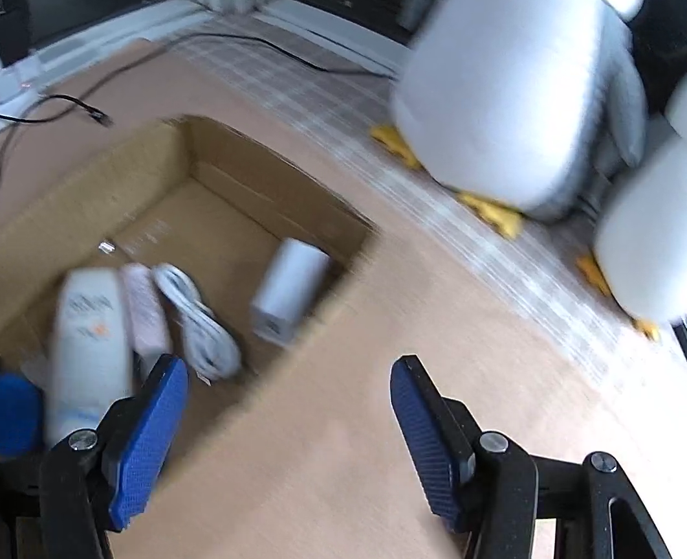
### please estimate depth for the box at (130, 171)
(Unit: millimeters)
It's roughly 231 millimeters from the lens.

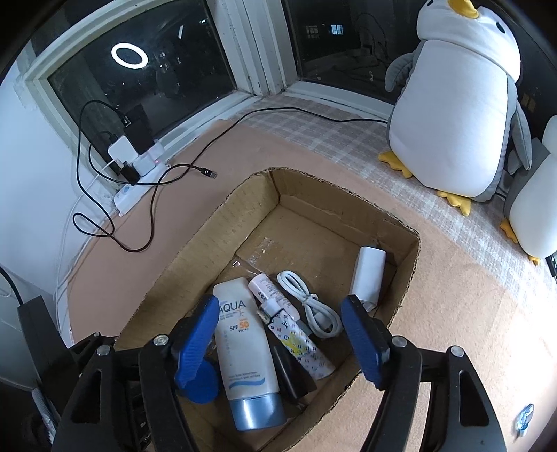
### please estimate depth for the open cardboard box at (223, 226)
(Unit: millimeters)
It's roughly 205 millimeters from the lens.

